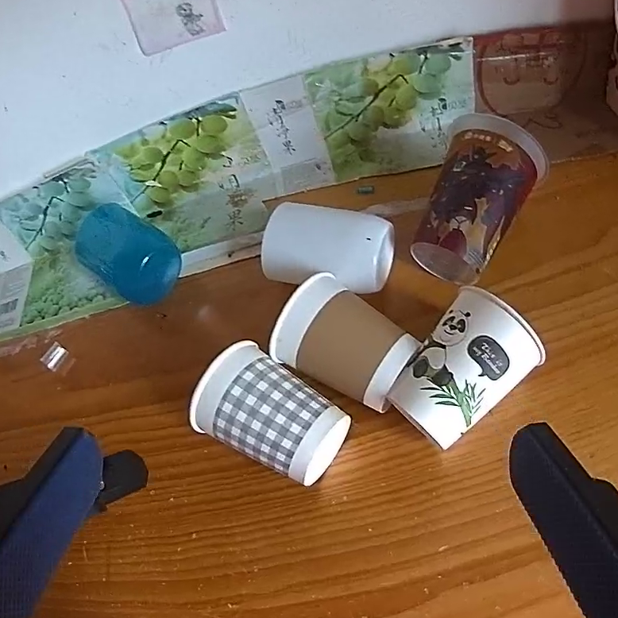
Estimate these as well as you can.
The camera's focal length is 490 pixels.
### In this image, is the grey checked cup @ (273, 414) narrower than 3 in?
yep

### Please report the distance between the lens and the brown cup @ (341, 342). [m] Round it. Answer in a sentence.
The brown cup @ (341, 342) lies at roughly 0.30 m from the camera.

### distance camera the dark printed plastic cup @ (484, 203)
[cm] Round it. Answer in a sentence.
From where the picture was taken, the dark printed plastic cup @ (484, 203) is about 32 cm away.

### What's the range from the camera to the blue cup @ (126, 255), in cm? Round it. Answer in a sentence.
The blue cup @ (126, 255) appears at a camera distance of 40 cm.

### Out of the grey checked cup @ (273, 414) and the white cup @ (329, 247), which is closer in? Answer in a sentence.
Measured from the camera, the closer of the grey checked cup @ (273, 414) and the white cup @ (329, 247) is the grey checked cup.

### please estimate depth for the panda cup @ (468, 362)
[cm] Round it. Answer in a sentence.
Measured from the camera, the panda cup @ (468, 362) is 26 cm away.

